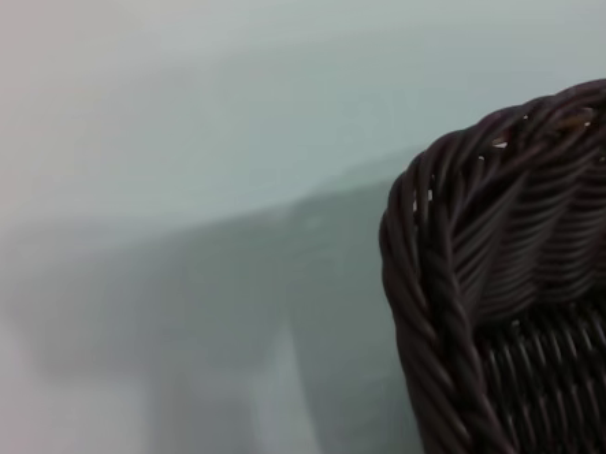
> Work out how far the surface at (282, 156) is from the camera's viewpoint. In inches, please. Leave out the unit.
15.2
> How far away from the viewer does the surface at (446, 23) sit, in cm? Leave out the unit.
42.7
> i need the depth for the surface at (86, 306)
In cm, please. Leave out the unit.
34.9
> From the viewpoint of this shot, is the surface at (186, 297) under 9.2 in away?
nope
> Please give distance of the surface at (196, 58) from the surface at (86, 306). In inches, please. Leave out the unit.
5.2
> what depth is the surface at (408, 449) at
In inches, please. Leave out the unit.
13.4
